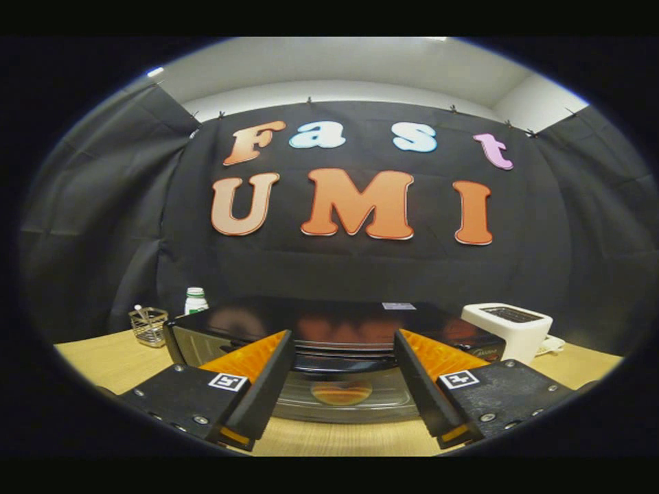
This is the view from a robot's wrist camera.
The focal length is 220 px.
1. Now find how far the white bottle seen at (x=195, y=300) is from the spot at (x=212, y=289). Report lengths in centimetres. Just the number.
39.0
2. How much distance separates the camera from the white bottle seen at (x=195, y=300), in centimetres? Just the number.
41.0
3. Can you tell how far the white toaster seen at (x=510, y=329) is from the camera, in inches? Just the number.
9.9
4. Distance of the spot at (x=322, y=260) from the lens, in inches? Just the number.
28.0
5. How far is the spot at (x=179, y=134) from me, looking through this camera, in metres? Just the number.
0.814
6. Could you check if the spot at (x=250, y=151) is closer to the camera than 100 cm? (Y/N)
Y.
